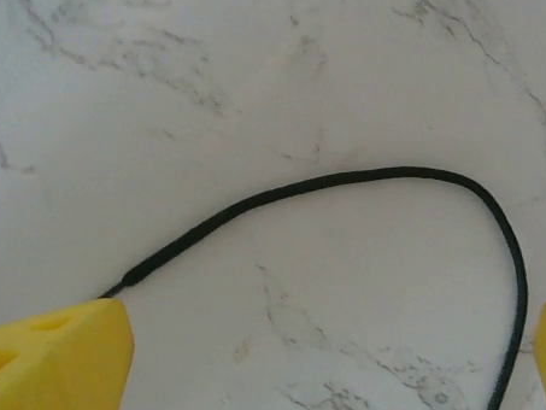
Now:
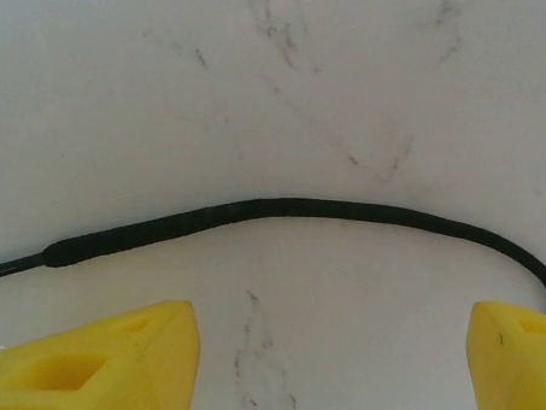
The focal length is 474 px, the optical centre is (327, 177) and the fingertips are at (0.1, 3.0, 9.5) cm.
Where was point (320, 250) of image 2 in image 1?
[291, 221]
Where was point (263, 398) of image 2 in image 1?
[297, 335]
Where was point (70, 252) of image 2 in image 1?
[136, 274]
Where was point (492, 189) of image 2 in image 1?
[393, 138]
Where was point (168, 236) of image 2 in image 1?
[188, 245]
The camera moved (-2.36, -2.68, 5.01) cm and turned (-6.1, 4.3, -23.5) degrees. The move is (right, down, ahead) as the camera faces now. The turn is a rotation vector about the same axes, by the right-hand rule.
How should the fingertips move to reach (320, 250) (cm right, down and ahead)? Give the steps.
In image 1: (291, 221)
Lens distortion: small
Corrected for the turn = (291, 221) rotated by (6.1, -4.3, 23.5) degrees = (252, 147)
Disparity in y = 147 - 250 = -103 px
Pixels from centre = 147 - 177 = -30 px
Depth = (focal length * move down - pixels from centre * move ahead) / disparity = (474 * (-2.68) - (-30) * 5.01) / (-103) = (-1270.32 - (-150.3)) / (-103) = -1120.02 / (-103) = 10.9 cm
Right of the camera = (x - centre x) * depth / focal length = (320 - 327) * 10.9 / 474 = -0.2 cm
Down from the camera = (y - centre y) * depth / focal length = (250 - 177) * 10.9 / 474 = 1.7 cm
From the fingertips = (right, down, depth) - fingertips = (-0.2, 1.7, 10.9) - (0.1, 3.0, 9.5) = (-0.3, -1.3, 1.4) cm
Would closing now pinch that exact spot? no
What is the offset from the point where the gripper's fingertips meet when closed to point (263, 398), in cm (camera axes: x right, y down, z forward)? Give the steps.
In image 1: (297, 335)
Lens distortion: small
Corrected for the turn = (297, 335) rotated by (6.1, -4.3, 23.5) degrees = (214, 252)
Disparity in y = 252 - 398 = -146 px
Pixels from centre = 252 - 177 = 75 px
Depth = (focal length * move down - pixels from centre * move ahead) / disparity = (474 * (-2.68) - 75 * 5.01) / (-146) = (-1270.32 - 375.75) / (-146) = -1646.07 / (-146) = 11.3 cm
Right of the camera = (x - centre x) * depth / focal length = (263 - 327) * 11.3 / 474 = -1.5 cm
Down from the camera = (y - centre y) * depth / focal length = (398 - 177) * 11.3 / 474 = 5.3 cm
From the fingertips = (right, down, depth) - fingertips = (-1.5, 5.3, 11.3) - (0.1, 3.0, 9.5) = (-1.6, 2.3, 1.8) cm
Would closing now pinch that exact spot? no
